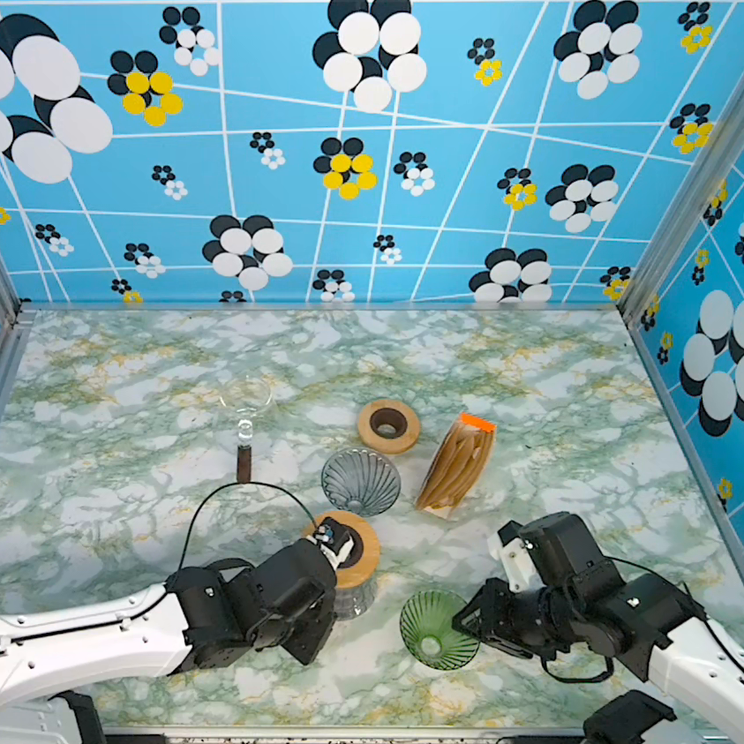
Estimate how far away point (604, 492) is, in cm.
98.8
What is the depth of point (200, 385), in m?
1.120
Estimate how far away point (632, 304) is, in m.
1.230
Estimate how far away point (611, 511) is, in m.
0.961
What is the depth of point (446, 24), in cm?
88.2
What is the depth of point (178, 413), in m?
1.082
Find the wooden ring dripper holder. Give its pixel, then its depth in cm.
(350, 578), 79.4 cm
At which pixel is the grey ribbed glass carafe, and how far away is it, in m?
(348, 602), 0.838 m
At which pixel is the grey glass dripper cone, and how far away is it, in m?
(360, 482), 0.949 m
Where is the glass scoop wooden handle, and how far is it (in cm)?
(244, 455), 94.5 cm
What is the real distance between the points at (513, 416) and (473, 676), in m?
0.423
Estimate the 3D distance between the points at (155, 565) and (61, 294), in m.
0.594
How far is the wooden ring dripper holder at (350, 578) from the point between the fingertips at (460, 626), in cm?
15.2
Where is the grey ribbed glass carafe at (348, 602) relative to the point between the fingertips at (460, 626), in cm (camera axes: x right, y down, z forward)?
-13.6, -1.8, 3.1
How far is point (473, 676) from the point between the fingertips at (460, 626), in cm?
7.5
